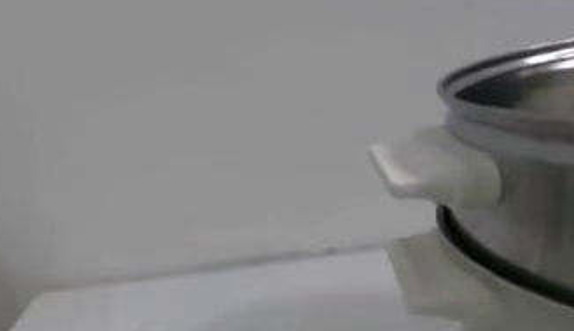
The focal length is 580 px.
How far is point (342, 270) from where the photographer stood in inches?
24.58

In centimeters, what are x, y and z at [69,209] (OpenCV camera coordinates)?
(-25.2, 4.9, 63.4)

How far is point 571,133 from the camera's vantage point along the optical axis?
22.6 cm

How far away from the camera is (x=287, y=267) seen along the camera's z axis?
2.123ft

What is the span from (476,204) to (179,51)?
414mm

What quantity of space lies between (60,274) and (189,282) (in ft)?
0.539

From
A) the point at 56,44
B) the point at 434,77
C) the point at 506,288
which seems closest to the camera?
the point at 506,288

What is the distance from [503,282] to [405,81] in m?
0.399

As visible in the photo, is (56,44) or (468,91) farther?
(56,44)

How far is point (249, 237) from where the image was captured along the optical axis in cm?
66.3

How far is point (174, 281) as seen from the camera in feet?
2.100

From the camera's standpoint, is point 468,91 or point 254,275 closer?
point 468,91

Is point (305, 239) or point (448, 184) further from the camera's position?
point (305, 239)

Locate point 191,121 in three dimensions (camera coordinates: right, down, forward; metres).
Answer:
(-0.105, -0.047, 0.625)

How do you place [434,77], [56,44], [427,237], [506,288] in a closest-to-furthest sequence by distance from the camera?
[506,288]
[427,237]
[56,44]
[434,77]

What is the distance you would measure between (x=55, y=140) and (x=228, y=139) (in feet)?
0.635

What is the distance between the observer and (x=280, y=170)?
2.125 ft

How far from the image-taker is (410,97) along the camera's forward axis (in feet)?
2.107

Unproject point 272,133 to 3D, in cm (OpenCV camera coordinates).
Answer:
(-1.8, -3.3, 63.7)

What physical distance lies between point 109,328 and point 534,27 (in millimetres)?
522

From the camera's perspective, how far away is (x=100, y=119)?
0.615m

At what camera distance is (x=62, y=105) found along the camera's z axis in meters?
0.608

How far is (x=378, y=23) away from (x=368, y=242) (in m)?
0.237
